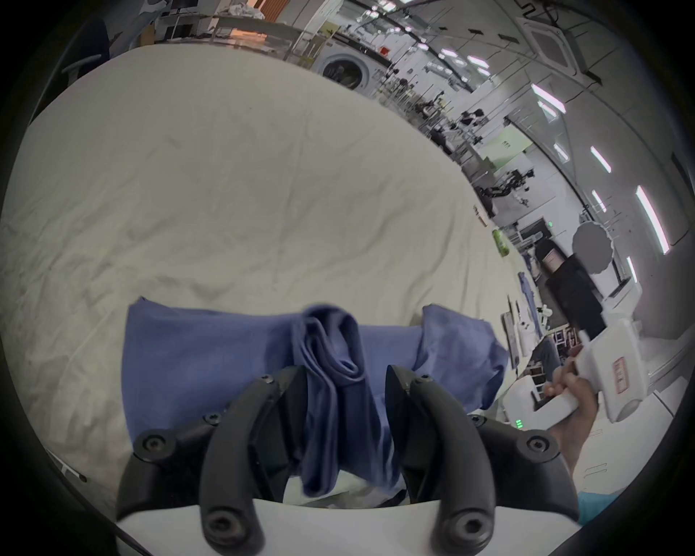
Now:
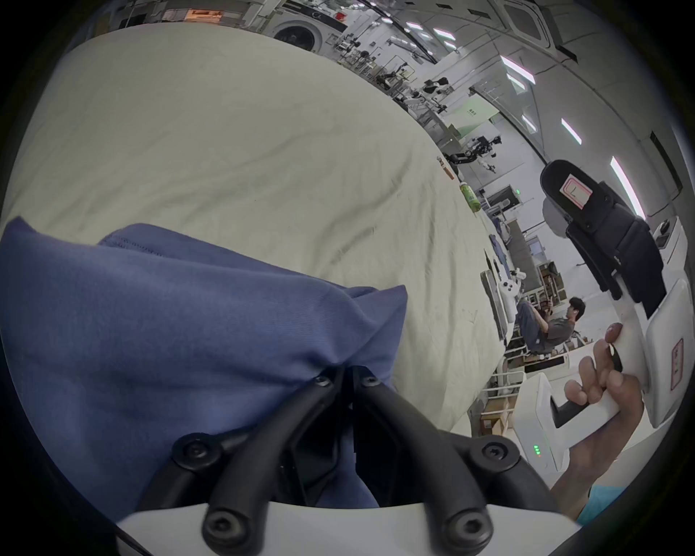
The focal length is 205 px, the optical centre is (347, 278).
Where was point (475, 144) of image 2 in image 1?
[509, 177]
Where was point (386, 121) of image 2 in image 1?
[434, 184]
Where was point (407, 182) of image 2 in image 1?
[451, 247]
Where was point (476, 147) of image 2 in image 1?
[510, 180]
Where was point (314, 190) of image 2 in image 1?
[401, 268]
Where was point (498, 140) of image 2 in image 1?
[531, 174]
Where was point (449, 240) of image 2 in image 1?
[477, 291]
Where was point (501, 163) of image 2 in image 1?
[534, 197]
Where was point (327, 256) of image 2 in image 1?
[409, 310]
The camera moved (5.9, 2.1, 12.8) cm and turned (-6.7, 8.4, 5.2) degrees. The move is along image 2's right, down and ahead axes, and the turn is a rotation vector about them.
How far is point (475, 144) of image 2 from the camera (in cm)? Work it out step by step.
Match in image 1: (509, 177)
Lens distortion: too large to triangulate
Depth: about 303.6 cm
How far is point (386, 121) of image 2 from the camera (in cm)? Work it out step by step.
Match in image 1: (434, 184)
Lens distortion: too large to triangulate
Depth: about 40.7 cm
